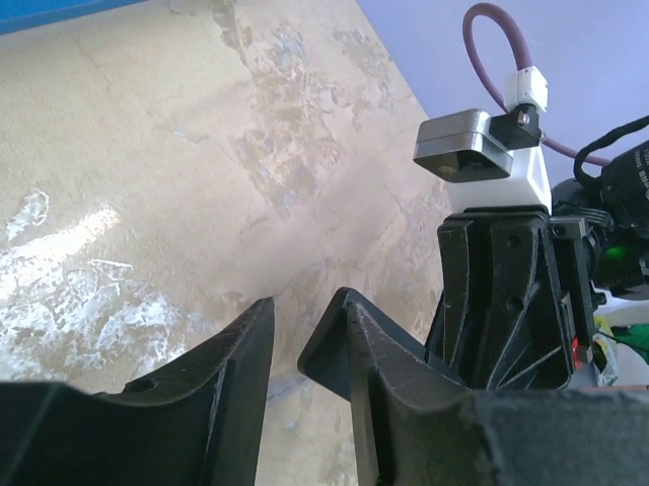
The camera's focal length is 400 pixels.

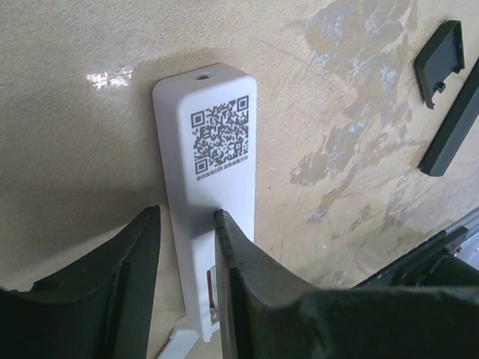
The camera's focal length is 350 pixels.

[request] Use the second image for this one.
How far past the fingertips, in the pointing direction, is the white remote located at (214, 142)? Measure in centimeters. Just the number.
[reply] 0.8
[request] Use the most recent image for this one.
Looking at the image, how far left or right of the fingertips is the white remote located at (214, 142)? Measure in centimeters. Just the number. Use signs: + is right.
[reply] 1.2
